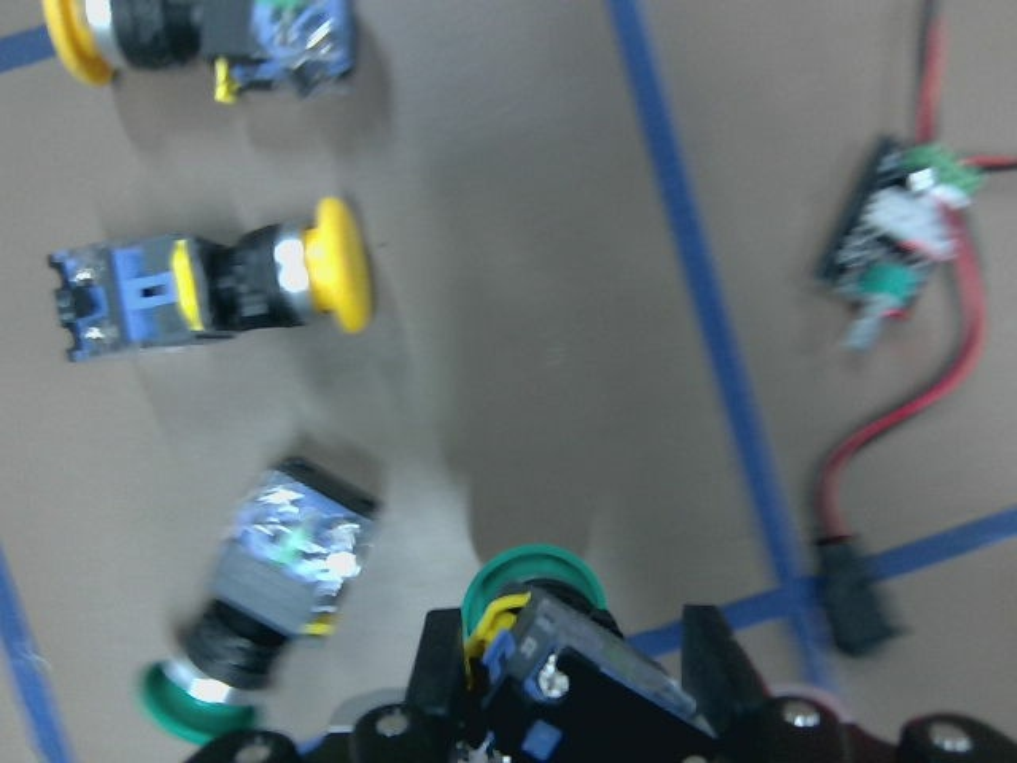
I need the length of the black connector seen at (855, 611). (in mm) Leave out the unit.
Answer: 37
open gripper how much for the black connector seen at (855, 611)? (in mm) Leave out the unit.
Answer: 18
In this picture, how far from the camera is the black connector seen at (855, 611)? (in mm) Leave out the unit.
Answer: 232
